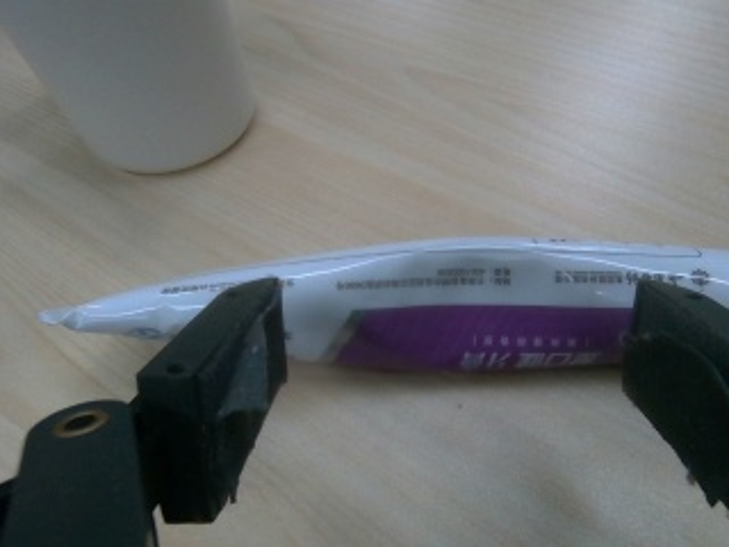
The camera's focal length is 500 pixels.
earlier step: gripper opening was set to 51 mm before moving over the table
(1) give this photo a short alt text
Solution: black gripper jaws around a white and purple package
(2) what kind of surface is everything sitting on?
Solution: a light wood-grain tabletop
(3) Looking at this photo, is pixel (449, 292) or pixel (675, 397) farther from where the picture was taken?
Solution: Pixel (449, 292) is the farther one.
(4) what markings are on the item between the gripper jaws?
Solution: it has a purple panel with pale lettering and rows of small dark print on white.
(5) Q: distance between pixel (568, 137) and the toothpaste tube at pixel (474, 308)?
Solution: The distance is about 11.2 cm.
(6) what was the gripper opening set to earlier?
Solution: 51 mm
(7) what's the gap in depth from the toothpaste tube at pixel (474, 308) to pixel (568, 137)
Solution: By about 7.1 cm.
(8) Estimate the distance between the camera and pixel (174, 158).
Solution: Its depth is about 19.9 cm.
